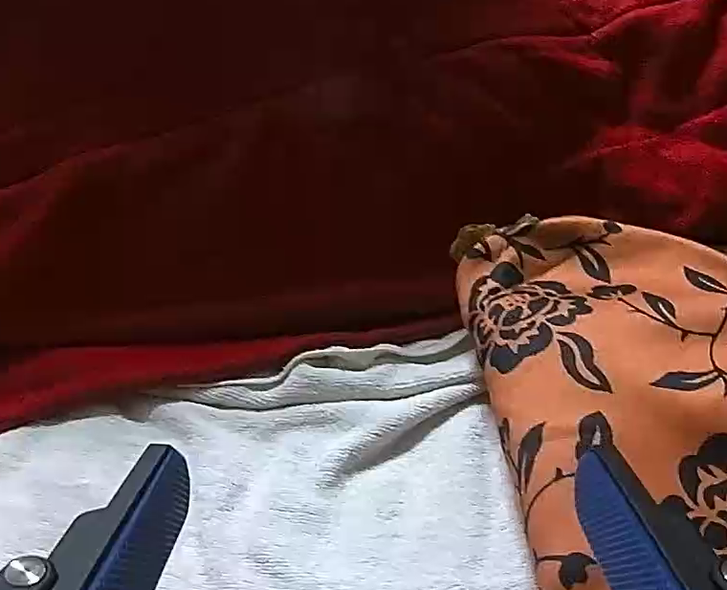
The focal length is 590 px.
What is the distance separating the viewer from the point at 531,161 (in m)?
0.395

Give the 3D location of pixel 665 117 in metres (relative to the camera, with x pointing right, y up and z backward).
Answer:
(0.237, 0.141, -0.406)

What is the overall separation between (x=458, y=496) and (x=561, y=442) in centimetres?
6.7

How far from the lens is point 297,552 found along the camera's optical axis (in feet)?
0.826

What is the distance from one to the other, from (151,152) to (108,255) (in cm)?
7.6

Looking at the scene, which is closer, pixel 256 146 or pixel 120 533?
pixel 120 533

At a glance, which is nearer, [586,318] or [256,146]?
[586,318]

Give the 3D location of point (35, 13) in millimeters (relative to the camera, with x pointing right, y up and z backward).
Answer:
(-270, 230, -389)

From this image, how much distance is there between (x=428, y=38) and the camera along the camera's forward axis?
1.322 ft

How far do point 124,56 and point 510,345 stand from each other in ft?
1.113

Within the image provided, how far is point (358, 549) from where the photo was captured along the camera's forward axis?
0.251 metres

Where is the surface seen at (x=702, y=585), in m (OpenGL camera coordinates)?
(0.050, -0.044, -0.070)

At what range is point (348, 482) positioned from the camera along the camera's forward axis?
0.285 m

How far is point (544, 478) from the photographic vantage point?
0.218 meters

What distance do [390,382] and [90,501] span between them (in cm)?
18.3

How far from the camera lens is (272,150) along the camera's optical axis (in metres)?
0.381

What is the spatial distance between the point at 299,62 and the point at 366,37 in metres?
0.053

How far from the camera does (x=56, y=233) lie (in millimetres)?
364

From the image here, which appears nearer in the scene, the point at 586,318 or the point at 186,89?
the point at 586,318

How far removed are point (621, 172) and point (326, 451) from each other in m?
0.285

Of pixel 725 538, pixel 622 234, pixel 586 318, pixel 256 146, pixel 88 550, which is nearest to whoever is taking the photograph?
pixel 88 550

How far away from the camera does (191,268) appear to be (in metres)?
0.372

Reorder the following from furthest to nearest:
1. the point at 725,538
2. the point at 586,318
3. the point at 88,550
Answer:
the point at 586,318, the point at 725,538, the point at 88,550
